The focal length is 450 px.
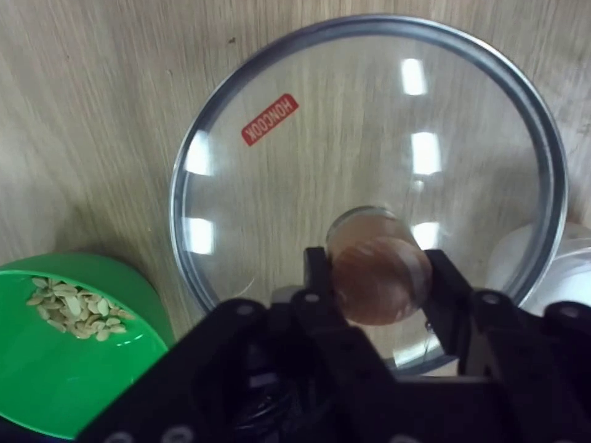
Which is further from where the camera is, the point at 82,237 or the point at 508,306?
the point at 82,237

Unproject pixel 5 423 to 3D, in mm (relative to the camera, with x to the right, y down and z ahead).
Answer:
(-257, 179, 400)

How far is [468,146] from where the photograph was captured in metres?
0.26

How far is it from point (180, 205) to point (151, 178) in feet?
0.35

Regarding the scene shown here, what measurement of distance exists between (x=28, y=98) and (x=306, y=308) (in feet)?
0.76

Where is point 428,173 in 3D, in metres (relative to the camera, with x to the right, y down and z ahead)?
(0.078, -0.028, 0.267)

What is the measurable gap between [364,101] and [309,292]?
0.482 feet

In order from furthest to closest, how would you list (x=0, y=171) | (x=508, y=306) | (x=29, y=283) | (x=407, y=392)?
(x=29, y=283), (x=0, y=171), (x=508, y=306), (x=407, y=392)

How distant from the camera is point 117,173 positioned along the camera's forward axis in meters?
0.28

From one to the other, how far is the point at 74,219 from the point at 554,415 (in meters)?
0.30

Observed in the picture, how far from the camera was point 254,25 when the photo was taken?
0.765 feet

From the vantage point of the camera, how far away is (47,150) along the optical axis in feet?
0.91

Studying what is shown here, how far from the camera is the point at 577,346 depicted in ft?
0.37

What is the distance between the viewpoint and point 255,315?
0.12 m

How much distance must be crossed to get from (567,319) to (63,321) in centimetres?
33.5

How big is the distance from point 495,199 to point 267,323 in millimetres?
206

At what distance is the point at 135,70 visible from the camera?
0.818 feet

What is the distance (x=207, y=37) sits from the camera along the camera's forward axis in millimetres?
238

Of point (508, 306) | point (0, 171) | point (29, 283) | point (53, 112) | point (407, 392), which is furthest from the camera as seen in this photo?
point (29, 283)

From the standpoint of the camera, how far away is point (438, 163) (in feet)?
0.86

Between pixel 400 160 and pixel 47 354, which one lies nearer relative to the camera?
pixel 400 160

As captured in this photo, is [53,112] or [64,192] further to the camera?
[64,192]

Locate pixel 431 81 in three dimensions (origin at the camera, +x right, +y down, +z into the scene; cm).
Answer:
(7.0, -7.3, 23.5)
